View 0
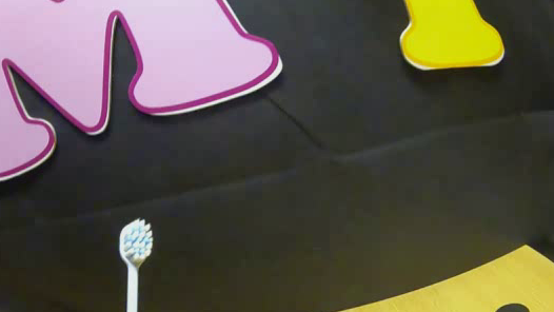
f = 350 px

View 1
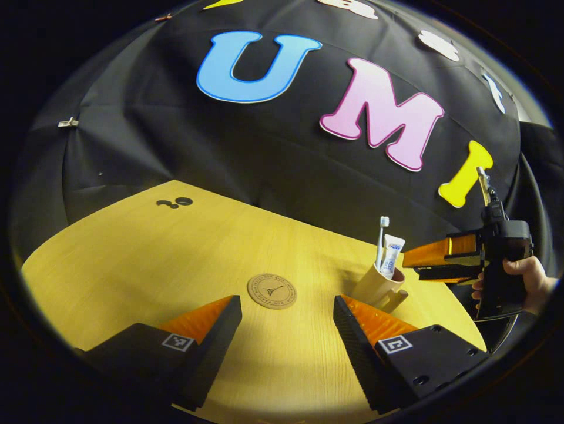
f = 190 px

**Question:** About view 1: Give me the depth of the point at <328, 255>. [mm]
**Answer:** I'd estimate 484mm.

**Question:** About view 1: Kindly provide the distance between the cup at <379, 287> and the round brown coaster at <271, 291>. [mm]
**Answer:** 194mm

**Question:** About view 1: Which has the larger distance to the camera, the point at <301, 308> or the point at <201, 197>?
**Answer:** The point at <201, 197> is the farther one.

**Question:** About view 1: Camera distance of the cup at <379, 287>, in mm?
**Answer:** It's about 279mm away.

